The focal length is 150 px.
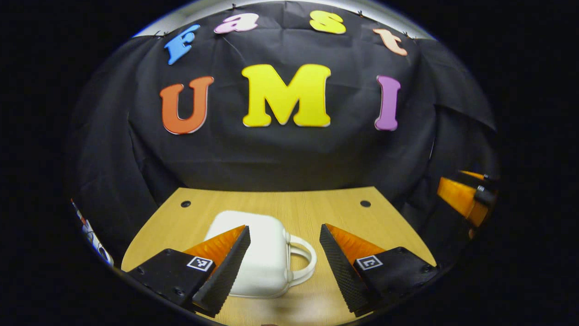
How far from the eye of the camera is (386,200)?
1.823ft

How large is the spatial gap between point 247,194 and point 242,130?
1.035ft

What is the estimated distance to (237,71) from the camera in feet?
1.443

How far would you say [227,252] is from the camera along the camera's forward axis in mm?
83

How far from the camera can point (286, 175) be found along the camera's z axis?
617mm

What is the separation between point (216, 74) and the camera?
1.443ft

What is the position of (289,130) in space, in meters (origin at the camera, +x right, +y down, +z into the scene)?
(-0.002, -0.136, 0.534)

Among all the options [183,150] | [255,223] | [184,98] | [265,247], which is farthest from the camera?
[183,150]

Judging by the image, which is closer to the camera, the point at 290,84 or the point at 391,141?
the point at 290,84

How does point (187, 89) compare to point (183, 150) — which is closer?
point (187, 89)

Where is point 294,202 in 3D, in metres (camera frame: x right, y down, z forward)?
(0.019, 0.186, 0.579)

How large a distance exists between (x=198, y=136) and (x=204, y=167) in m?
0.162

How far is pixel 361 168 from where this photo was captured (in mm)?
620

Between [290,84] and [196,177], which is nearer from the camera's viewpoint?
[290,84]

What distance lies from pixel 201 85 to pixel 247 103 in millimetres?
249

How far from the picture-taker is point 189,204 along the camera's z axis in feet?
1.686

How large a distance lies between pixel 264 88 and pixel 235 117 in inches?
6.58

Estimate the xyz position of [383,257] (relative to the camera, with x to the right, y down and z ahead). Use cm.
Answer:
(6.1, 6.8, 6.0)

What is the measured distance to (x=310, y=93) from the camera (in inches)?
18.82

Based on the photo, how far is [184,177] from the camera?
603mm

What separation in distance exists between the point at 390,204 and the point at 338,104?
0.542 metres

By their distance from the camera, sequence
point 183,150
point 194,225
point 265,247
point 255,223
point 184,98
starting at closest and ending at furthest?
point 265,247
point 255,223
point 194,225
point 184,98
point 183,150

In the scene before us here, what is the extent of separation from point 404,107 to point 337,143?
0.422 metres
